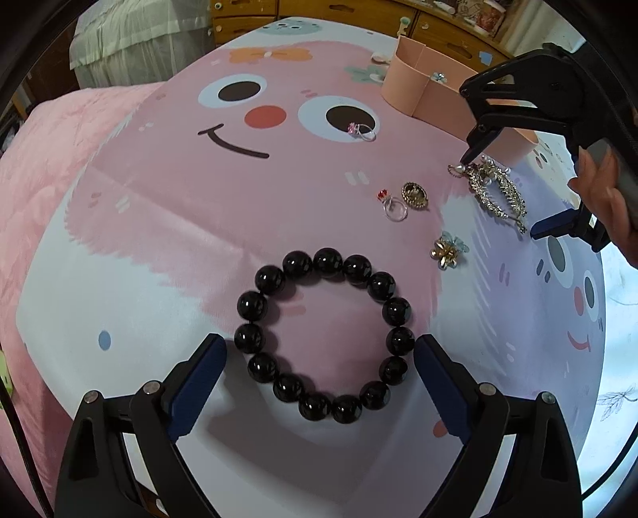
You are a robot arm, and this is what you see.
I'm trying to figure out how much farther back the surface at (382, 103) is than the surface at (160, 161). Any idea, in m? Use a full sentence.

The range offset of the surface at (382, 103) beyond the surface at (160, 161) is 0.041 metres.

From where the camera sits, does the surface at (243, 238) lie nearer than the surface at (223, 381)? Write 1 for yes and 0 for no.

0

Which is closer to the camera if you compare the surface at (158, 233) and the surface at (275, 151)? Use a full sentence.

Of the two, the surface at (158, 233) and the surface at (275, 151), the one nearest the camera is the surface at (158, 233).

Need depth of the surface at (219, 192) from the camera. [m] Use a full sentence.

The distance from the camera to the surface at (219, 192) comes out to 0.144 metres.

